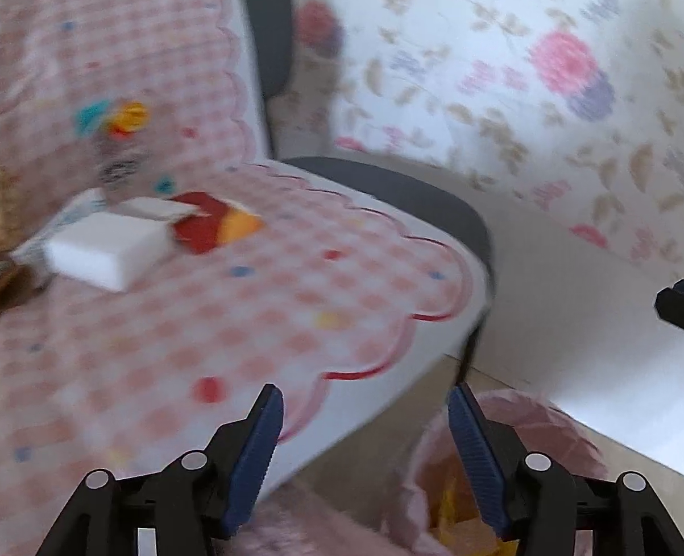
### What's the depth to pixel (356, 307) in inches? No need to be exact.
approximately 9 inches

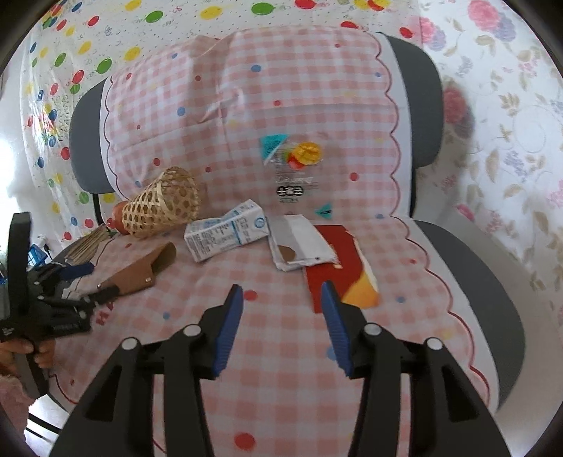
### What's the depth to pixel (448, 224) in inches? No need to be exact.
approximately 19 inches

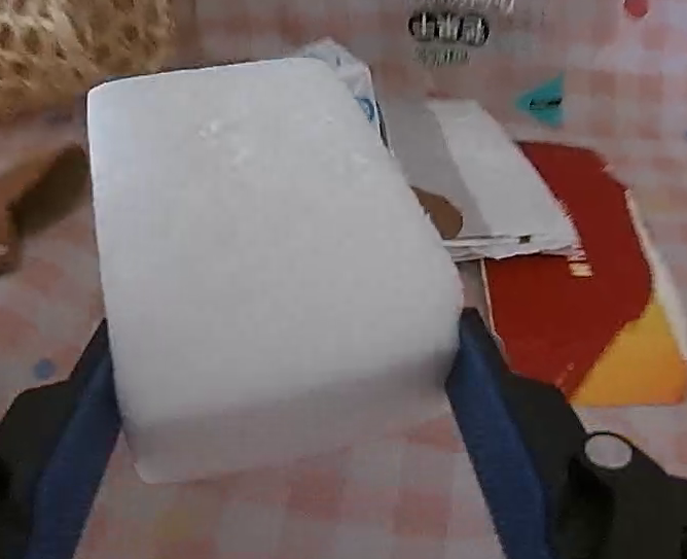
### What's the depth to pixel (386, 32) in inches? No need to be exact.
approximately 13 inches

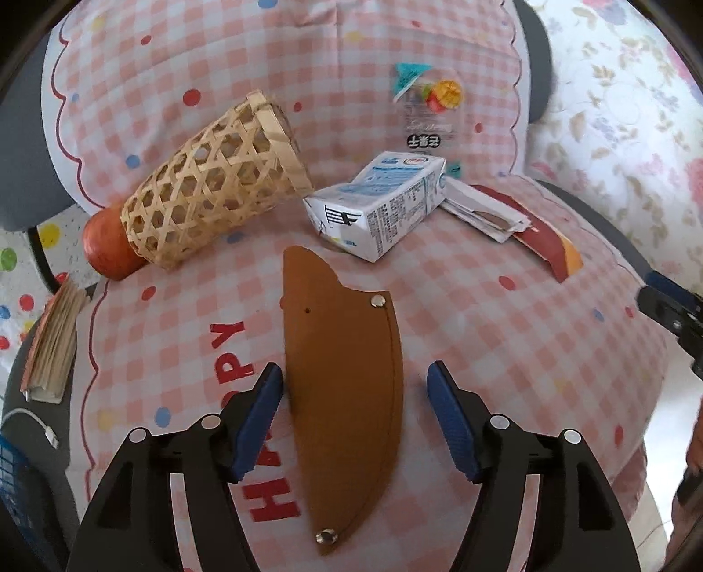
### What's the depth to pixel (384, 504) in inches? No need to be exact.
approximately 3 inches

